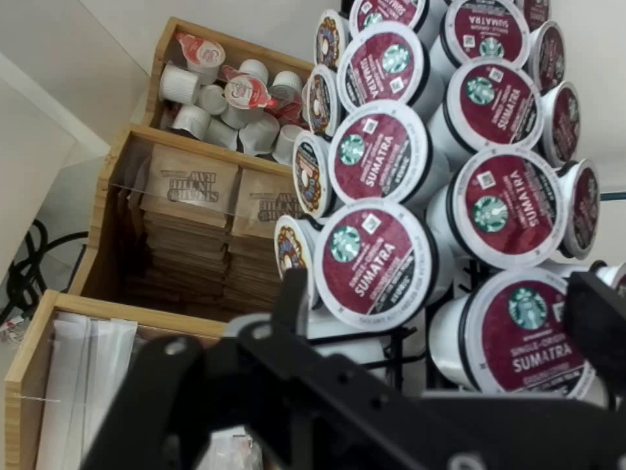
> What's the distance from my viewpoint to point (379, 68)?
about 21.3 centimetres
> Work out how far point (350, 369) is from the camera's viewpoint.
about 9.3 centimetres
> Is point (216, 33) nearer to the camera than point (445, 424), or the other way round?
point (445, 424)
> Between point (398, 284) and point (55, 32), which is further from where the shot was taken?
point (55, 32)
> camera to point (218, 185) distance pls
about 37.2 centimetres
